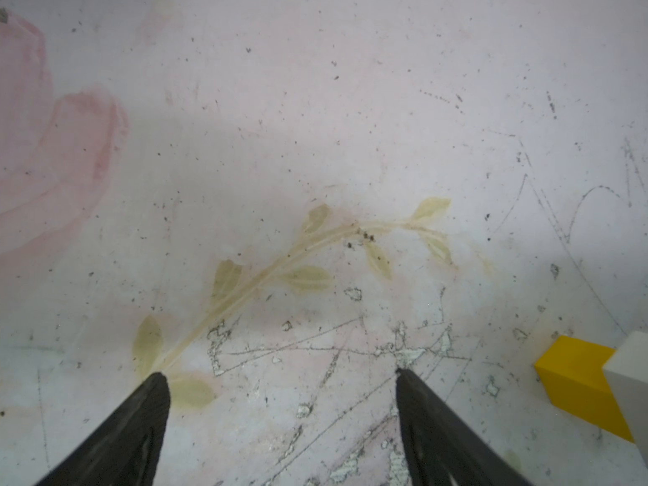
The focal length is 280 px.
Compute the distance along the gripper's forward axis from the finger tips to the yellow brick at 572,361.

approximately 0.057 meters

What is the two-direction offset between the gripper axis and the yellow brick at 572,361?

0.179 meters to the right and 0.058 meters down

